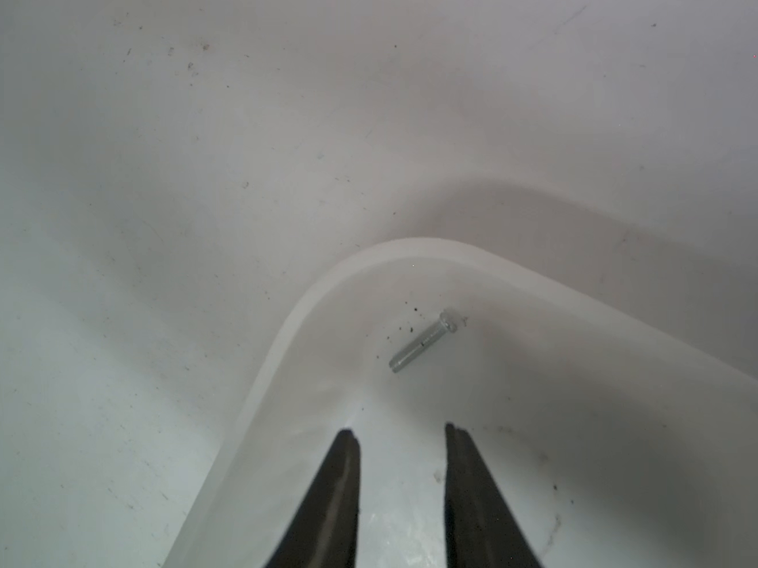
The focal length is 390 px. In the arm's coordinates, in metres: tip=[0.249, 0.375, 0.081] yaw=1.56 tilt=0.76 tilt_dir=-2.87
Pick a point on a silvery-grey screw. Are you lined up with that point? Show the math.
Silvery-grey screw: at (425, 343)
Where the gripper would land, going straight down: (435, 407)
Gap right in the image ≈ -0.003 m
Gap up in the image ≈ 0.024 m
Image right, in the arm's axes = (cos(yaw), sin(yaw)) = (cos(1.56), sin(1.56)) = (0.011, 1.000)
Image up, in the arm's axes = (-sin(yaw), cos(yaw)) = (-1.000, 0.011)
Move = gap right × image right + gap up × image up = -0.003 × (0.011, 1.000) + 0.024 × (-1.000, 0.011) = (-0.024, -0.003) m
New position = tip + move = (0.249, 0.375) + (-0.024, -0.003) = (0.225, 0.372) m
Distance to move = √((-0.024)² + (-0.003)²) = 0.024 m
Lined up (within 0.02 m)? 0.024 ≥ 0.02, so no
